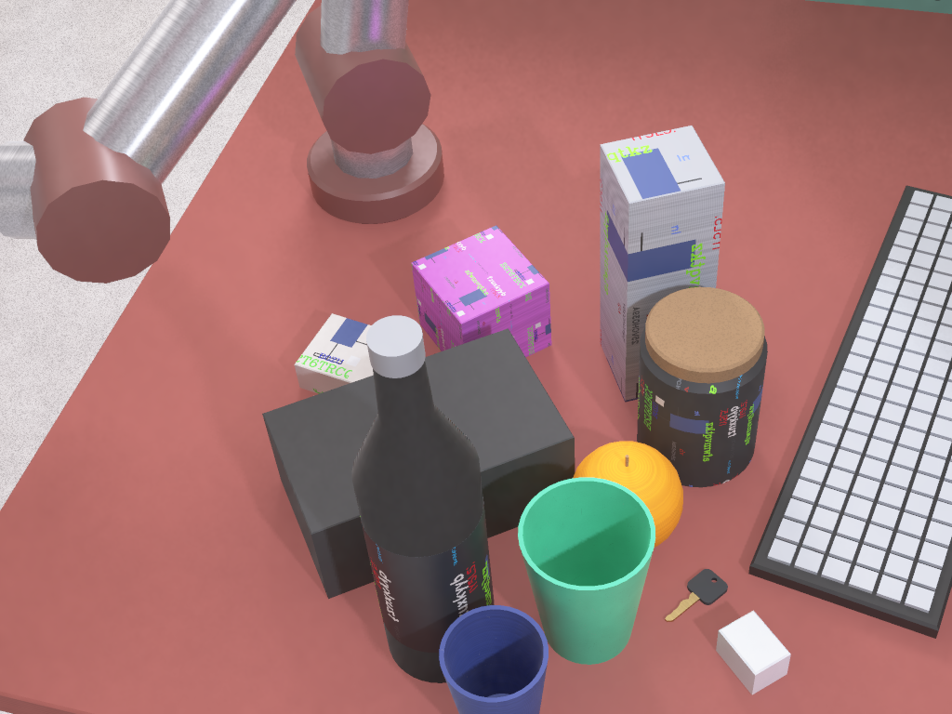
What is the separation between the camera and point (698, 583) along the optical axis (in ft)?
3.137

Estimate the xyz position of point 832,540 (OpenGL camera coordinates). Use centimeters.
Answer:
(25.0, -12.9, -96.0)

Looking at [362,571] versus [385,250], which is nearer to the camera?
[362,571]

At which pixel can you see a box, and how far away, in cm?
(482, 294), 106.5 cm

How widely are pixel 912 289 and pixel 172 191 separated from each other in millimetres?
1438

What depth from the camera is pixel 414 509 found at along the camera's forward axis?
78.1 cm

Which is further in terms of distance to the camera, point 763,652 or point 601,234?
point 601,234

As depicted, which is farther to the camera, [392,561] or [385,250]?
[385,250]

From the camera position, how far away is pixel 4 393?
1968 mm

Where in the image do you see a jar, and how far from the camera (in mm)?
[702, 383], 931 mm

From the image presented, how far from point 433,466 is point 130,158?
37.1cm

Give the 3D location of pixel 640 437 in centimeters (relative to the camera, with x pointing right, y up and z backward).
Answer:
(12.2, -6.0, -102.0)

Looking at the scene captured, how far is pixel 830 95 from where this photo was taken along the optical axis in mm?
1319

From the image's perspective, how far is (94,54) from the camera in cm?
253.1

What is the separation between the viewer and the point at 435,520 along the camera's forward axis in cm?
78.6

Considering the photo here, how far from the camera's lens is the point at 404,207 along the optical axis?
4.025ft

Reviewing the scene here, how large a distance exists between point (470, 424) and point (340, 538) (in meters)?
0.122

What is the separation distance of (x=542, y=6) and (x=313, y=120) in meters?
0.289

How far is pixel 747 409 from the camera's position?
958mm
